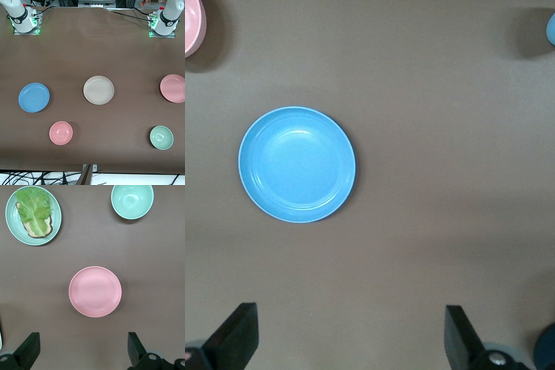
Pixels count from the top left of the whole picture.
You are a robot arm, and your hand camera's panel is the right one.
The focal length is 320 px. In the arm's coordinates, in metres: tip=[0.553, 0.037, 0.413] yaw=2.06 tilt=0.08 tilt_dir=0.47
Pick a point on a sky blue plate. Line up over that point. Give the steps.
Sky blue plate: pixel (297, 163)
Going straight down, the gripper lands at: (367, 186)
Offset right in the picture ≈ -0.120 m
Offset up in the picture ≈ 0.042 m
Picture right, in the arm's axes = (cos(yaw), sin(yaw)) = (cos(2.06), sin(2.06)) = (-0.470, 0.883)
Picture up, in the arm's axes = (-sin(yaw), cos(yaw)) = (-0.883, -0.470)
Move = offset right × picture right + offset up × picture up = -0.120 × (-0.470, 0.883) + 0.042 × (-0.883, -0.470) = (0.019, -0.126) m
Goal = tip + move = (0.553, 0.037) + (0.019, -0.126) = (0.572, -0.089) m
Length of the move = √(0.019² + (-0.126)²) = 0.127 m
Lined up before moving (within 0.02 m)? 0.127 ≥ 0.02, so no
